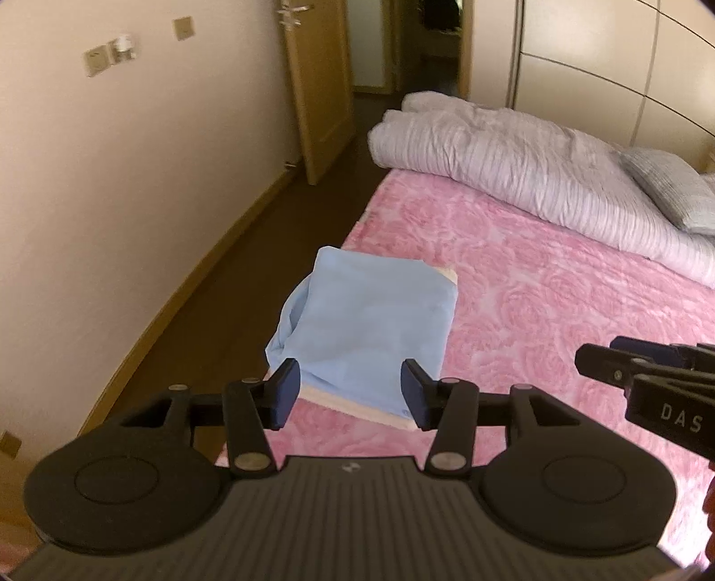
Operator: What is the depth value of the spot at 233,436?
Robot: Around 0.07 metres
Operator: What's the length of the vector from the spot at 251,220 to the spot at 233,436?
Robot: Around 1.68 metres
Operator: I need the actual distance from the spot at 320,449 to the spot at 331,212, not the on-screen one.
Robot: Around 1.39 metres
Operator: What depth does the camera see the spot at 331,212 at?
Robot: Around 1.68 metres
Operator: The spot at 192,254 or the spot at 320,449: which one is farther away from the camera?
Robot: The spot at 192,254
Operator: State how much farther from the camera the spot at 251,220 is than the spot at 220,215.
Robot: Around 0.21 metres
